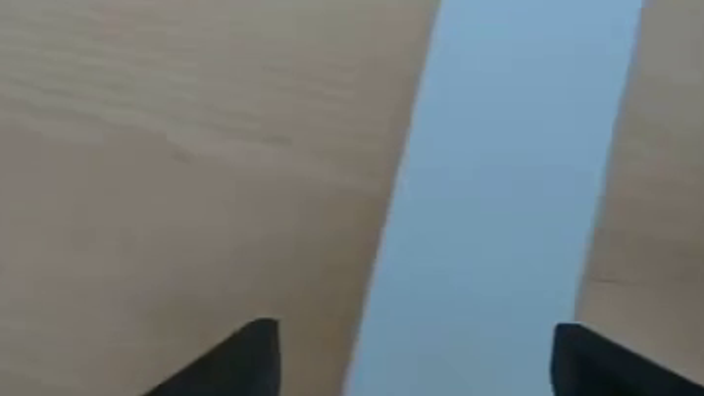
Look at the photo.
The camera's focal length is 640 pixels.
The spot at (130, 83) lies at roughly 17.0 cm from the camera.
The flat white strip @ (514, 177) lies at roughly 16.5 cm from the camera.
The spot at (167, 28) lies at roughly 17.2 cm from the camera.
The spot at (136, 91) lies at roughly 17.0 cm from the camera.
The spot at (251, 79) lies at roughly 17.1 cm from the camera.
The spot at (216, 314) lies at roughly 16.4 cm from the camera.
